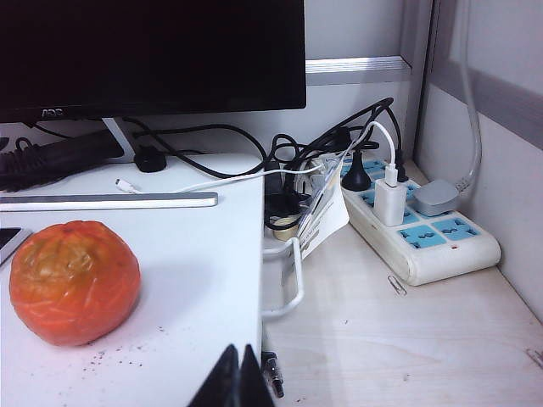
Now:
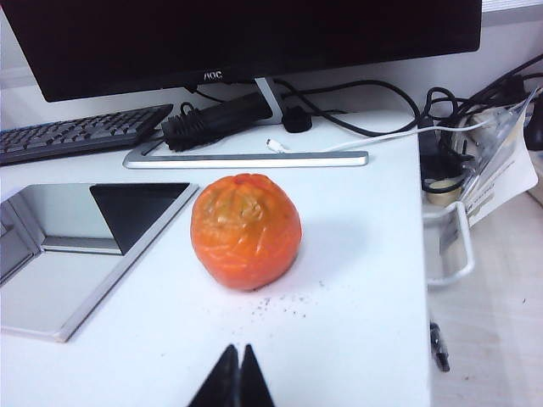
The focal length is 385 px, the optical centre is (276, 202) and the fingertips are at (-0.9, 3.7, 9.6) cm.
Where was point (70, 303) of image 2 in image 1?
out of view
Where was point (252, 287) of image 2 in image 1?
[84, 341]
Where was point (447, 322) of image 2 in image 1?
[284, 349]
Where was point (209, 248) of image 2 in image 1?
[30, 304]
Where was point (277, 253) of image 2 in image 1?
[110, 304]
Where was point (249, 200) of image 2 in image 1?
[78, 251]
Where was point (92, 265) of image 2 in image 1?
out of view
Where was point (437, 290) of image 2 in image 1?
[276, 320]
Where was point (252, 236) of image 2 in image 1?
[80, 289]
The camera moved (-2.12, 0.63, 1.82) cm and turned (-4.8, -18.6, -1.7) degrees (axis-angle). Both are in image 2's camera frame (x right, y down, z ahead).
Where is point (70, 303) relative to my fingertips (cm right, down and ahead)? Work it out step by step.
Match in image 1: out of view, so can't triangulate
Estimated depth ≈ 28.1 cm
Right of the camera = (x - centre x) · depth / focal length = (70 - 276) · 28.1 / 385 = -15.0 cm
Down from the camera = (y - centre y) · depth / focal length = (303 - 202) · 28.1 / 385 = 7.4 cm
Offset = (right, down, depth) - fingertips = (-15.0, 7.4, 28.1) - (-0.9, 3.7, 9.6) = (-14.1, 3.7, 18.5) cm
Between the fingers? no
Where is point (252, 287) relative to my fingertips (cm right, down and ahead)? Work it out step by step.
Match in image 1: (84, 341)
Lens distortion: small
With the camera's turn undone = (84, 341) rotated by (4.8, 18.6, 1.7) degrees = (222, 291)
Disparity in x = 222 - 252 = -30 px
Pixels from centre = 222 - 276 = -54 px
Depth = (focal length · move right - pixels from centre · move ahead) / disparity = (385 · (-2.12) - (-54) · 1.82) / (-30) = (-816.2 - (-98.28)) / (-30) = -717.92 / (-30) = 23.9 cm
Right of the camera = (x - centre x) · depth / focal length = (252 - 276) · 23.9 / 385 = -1.5 cm
Down from the camera = (y - centre y) · depth / focal length = (287 - 202) · 23.9 / 385 = 5.3 cm
Offset = (right, down, depth) - fingertips = (-1.5, 5.3, 23.9) - (-0.9, 3.7, 9.6) = (-0.6, 1.6, 14.3) cm
Between the fingers? no
